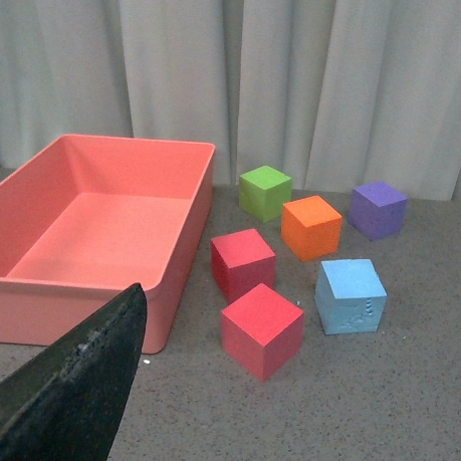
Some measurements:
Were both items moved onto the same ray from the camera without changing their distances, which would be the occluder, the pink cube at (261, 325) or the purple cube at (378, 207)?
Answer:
The pink cube
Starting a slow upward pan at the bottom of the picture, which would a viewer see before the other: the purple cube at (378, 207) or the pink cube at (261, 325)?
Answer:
The pink cube
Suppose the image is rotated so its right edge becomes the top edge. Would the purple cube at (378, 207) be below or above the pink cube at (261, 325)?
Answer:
Above
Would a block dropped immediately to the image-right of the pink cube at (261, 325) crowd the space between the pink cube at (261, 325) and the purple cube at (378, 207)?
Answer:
Yes
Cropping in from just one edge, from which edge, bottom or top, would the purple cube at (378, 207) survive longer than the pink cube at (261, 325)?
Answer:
Bottom
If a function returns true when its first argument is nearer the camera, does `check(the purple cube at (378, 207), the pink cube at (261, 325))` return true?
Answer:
No
